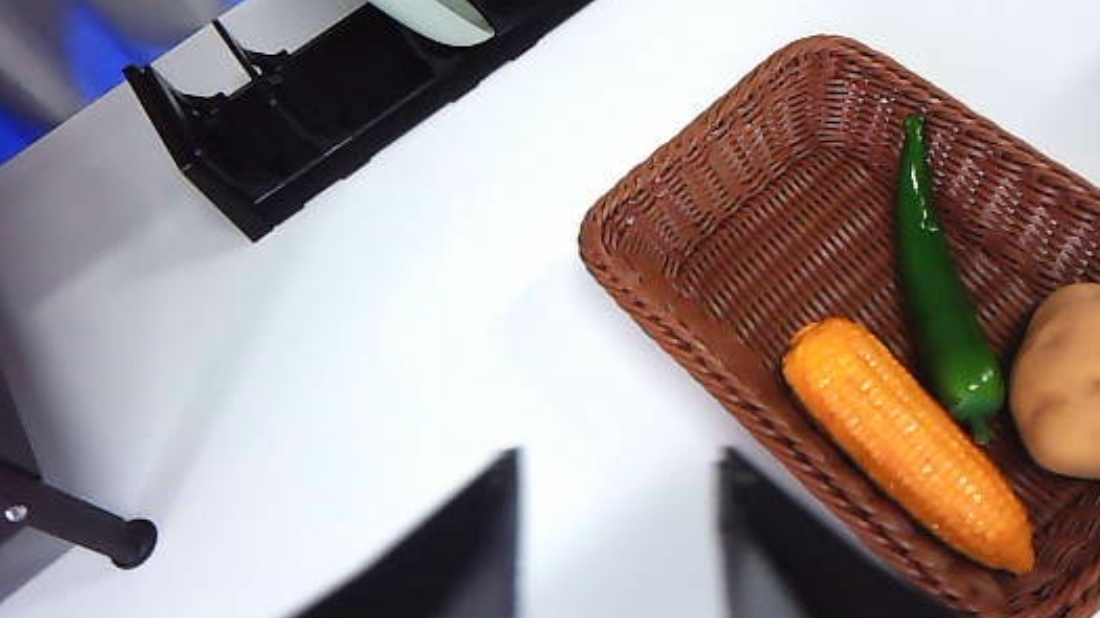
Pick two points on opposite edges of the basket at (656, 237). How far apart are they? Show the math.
Physical span ≈ 19.6 cm
Opposite edges: (789, 469), (1073, 172)
Span in the image = sqrt((1073 - 789)^2 + (469 - 172)^2) = 411 px
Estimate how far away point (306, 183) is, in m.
0.633
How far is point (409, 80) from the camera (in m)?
0.649
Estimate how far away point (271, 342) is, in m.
0.591
